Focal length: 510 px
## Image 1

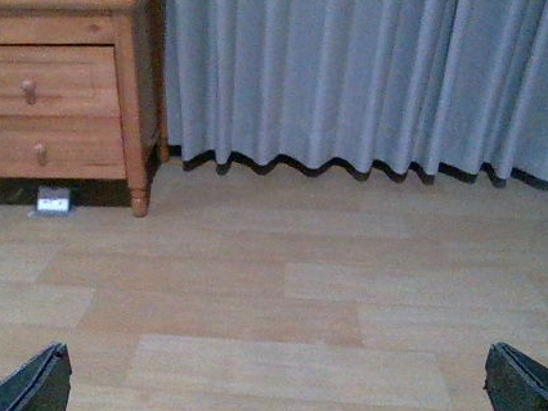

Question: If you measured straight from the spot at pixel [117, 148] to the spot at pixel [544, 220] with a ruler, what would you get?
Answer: 1.07 m

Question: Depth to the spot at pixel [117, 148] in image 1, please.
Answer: 1.16 m

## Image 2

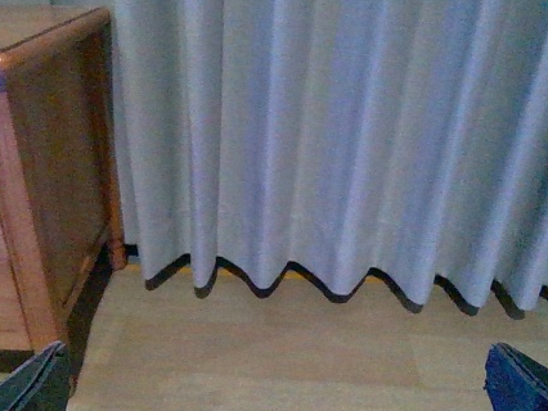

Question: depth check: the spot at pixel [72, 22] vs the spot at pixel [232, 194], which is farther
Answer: the spot at pixel [232, 194]

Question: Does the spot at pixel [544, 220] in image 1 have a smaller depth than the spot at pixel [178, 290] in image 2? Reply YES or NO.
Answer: NO

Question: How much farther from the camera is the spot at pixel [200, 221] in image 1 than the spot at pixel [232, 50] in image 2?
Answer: 0.47 m

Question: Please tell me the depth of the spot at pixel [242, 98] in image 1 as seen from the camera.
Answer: 1.42 m

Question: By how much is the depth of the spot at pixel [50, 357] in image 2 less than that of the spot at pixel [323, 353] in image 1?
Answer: 0.80 m

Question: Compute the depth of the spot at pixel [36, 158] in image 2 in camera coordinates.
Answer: 0.57 m

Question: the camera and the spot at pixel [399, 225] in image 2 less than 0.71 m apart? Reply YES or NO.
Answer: NO

